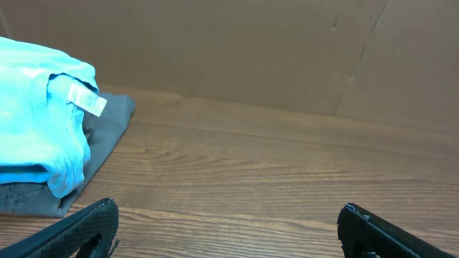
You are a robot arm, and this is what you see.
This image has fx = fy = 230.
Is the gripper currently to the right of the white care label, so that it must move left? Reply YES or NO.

YES

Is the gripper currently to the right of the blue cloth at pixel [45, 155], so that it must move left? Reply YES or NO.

YES

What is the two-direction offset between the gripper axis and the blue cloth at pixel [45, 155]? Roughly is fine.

left by 7 inches and down by 2 inches

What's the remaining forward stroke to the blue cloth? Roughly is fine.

5 inches

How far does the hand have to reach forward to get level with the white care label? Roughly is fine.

9 inches

